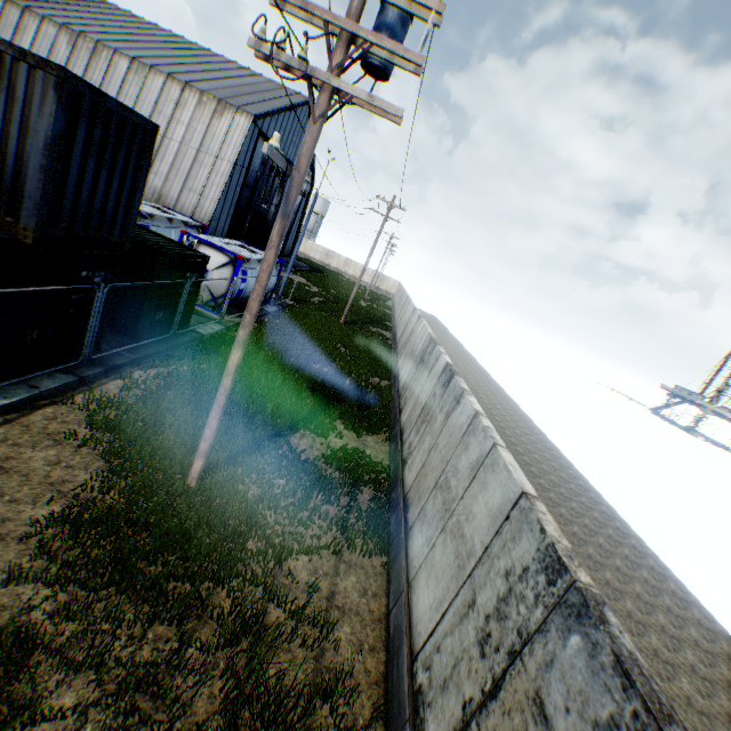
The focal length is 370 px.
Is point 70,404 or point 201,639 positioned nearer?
point 201,639

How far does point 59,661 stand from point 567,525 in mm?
13894

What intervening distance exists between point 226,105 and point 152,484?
3214 centimetres

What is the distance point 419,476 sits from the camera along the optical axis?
8.06m

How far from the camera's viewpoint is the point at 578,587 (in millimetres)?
2957

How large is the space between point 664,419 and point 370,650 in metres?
98.5

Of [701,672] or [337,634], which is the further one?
[701,672]

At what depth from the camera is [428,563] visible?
5.77 m

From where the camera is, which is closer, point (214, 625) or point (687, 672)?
point (214, 625)

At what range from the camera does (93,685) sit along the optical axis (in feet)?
13.4

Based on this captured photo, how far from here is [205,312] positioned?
1694cm

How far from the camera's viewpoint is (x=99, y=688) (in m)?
4.11

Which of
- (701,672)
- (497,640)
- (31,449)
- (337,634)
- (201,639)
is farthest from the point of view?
(701,672)

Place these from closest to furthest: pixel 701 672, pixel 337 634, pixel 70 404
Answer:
pixel 337 634 < pixel 70 404 < pixel 701 672

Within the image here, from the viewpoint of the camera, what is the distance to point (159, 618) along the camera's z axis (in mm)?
4891

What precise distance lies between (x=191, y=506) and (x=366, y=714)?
13.9 feet

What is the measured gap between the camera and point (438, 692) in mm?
4133

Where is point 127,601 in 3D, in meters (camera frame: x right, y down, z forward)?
(-3.26, 3.23, 5.00)

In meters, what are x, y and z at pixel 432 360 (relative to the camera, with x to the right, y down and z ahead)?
(2.19, -0.17, 11.99)

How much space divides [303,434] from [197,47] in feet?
149

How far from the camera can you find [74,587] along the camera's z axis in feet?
15.3

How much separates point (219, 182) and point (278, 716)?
1278 inches

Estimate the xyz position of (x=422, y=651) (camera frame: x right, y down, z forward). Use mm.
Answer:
(749, 3789, 4840)
